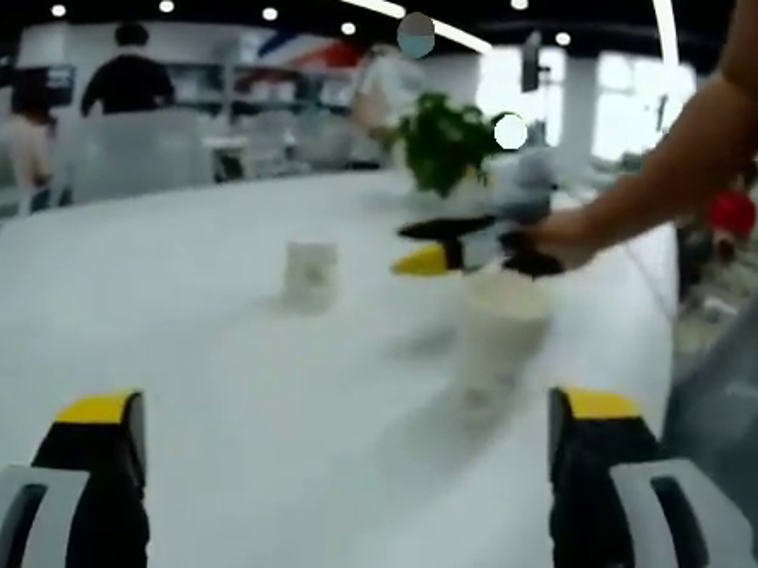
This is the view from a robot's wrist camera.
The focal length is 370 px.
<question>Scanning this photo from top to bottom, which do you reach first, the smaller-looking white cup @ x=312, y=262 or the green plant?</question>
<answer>The green plant.</answer>
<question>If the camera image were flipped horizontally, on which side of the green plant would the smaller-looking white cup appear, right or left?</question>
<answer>Right.</answer>
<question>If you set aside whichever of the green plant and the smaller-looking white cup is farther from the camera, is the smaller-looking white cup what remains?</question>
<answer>Yes.</answer>
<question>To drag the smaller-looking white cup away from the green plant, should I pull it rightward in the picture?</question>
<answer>No.</answer>
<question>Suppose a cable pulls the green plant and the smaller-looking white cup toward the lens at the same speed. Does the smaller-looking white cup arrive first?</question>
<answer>Yes.</answer>
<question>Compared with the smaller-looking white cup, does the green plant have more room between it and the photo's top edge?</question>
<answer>No.</answer>
